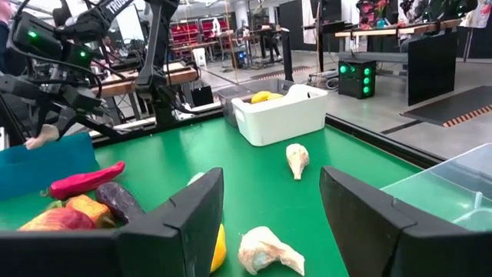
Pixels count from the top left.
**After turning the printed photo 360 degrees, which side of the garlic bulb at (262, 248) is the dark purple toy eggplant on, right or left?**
left

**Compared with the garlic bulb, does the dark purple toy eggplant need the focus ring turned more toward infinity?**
yes

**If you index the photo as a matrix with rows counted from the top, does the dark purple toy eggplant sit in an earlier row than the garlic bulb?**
yes

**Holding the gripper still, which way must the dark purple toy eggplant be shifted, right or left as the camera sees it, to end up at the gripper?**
right

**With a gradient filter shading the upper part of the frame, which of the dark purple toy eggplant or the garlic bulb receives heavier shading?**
the dark purple toy eggplant

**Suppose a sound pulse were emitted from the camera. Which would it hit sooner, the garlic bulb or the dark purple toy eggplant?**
the garlic bulb

